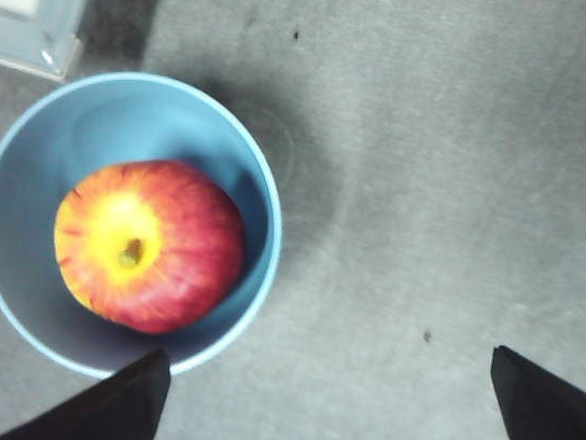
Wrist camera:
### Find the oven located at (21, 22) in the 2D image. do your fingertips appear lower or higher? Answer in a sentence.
The fingertips are lower in the 2D image.

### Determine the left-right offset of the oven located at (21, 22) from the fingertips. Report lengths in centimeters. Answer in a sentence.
The lateral offset of the oven located at (21, 22) from the gripper fingertips is 14.7 cm left.

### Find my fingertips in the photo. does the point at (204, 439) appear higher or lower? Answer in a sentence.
The point at (204, 439) is lower in the photo.

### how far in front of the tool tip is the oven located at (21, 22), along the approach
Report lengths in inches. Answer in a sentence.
The forward offset of the oven located at (21, 22) from the gripper's fingertips along the approach axis is 5.8 in.

